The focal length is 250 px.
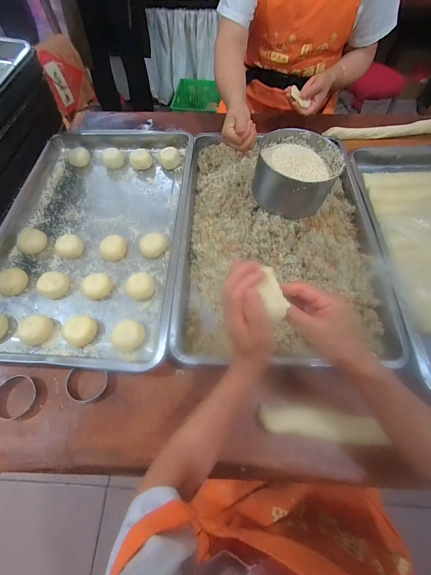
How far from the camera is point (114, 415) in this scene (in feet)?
1.447

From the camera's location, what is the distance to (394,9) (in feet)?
2.187

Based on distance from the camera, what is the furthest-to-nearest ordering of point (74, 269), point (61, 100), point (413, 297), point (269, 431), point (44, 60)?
point (61, 100) → point (44, 60) → point (74, 269) → point (413, 297) → point (269, 431)

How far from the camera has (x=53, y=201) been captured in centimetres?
61.0

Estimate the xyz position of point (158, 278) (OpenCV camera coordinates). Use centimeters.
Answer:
(-11.8, -1.8, 51.9)

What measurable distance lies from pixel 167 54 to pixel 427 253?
1.986 metres

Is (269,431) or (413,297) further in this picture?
(413,297)

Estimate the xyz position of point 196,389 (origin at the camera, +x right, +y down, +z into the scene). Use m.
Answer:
(-0.034, 0.180, 0.444)

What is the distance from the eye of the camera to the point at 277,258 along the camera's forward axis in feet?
1.394

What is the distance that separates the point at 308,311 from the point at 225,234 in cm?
25.9

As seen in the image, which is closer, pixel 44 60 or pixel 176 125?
pixel 176 125

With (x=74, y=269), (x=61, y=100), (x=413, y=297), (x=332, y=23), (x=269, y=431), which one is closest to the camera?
(x=269, y=431)

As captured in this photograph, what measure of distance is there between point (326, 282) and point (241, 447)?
0.303 metres

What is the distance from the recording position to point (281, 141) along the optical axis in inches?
17.55

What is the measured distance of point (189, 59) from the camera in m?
1.632

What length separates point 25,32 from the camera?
5.412 feet

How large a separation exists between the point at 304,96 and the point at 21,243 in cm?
75.6

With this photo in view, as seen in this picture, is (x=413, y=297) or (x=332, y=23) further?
(x=332, y=23)

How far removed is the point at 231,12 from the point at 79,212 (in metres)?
0.628

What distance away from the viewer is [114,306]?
48.9 cm

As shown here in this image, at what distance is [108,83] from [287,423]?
6.667ft

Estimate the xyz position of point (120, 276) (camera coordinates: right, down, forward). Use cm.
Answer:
(-19.7, -2.2, 51.7)

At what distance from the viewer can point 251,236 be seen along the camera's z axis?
448mm
